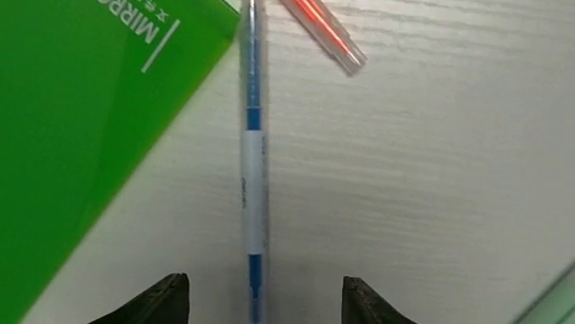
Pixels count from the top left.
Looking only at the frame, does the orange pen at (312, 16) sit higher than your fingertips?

Yes.

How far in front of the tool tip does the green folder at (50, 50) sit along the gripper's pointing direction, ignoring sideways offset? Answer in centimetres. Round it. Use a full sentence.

Moving straight along its axis, the tool tip reaches the level of the green folder at (50, 50) after 8 cm.

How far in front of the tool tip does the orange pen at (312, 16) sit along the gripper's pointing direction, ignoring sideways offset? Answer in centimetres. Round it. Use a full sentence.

Moving straight along its axis, the tool tip reaches the level of the orange pen at (312, 16) after 9 cm.

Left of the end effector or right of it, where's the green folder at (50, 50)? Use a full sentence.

Measured against the claw, the green folder at (50, 50) lies left.

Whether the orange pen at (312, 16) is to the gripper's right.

Yes

